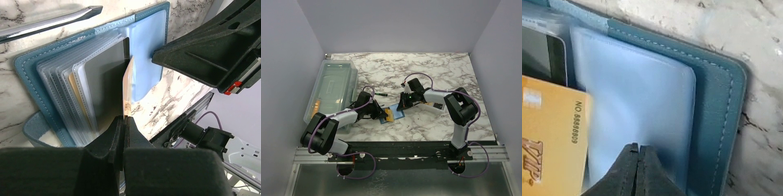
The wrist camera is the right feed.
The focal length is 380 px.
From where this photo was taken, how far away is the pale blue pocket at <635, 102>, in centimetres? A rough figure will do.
15

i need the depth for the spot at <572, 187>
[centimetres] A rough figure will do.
19

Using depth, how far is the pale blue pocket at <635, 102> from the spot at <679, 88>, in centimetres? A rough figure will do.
2

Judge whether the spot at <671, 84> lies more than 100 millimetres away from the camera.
yes

